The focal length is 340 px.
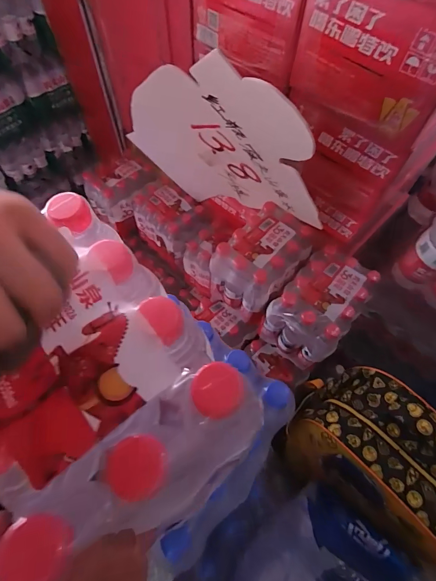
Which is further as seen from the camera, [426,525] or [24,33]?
[24,33]

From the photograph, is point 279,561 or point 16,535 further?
point 279,561

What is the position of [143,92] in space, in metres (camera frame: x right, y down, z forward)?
(-0.174, -0.462, 0.787)

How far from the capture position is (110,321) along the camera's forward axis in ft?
0.720

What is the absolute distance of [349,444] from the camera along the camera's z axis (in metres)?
0.514

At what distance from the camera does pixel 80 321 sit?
22.1 cm

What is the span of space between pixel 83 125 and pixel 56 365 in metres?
1.498

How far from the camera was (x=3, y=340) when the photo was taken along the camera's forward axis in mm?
170

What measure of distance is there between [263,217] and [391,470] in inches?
24.13

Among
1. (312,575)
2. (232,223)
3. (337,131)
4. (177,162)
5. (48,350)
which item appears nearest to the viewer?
(48,350)

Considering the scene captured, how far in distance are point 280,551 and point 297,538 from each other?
28mm

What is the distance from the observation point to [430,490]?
1.575 feet

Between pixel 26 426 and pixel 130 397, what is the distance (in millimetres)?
57

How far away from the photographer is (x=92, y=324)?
219 millimetres

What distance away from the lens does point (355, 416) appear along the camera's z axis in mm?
535

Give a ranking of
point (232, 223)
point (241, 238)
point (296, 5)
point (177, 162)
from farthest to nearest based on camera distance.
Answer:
point (232, 223), point (177, 162), point (241, 238), point (296, 5)

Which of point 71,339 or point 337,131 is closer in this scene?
point 71,339

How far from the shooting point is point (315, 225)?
2.743ft

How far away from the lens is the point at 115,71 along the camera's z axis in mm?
1098

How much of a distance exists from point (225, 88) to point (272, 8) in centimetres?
17.8

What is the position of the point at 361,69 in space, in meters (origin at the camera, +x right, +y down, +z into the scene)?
(0.240, -0.369, 0.564)

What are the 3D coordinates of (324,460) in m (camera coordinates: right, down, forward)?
(0.186, 0.298, 0.593)

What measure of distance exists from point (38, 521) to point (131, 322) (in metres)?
0.111
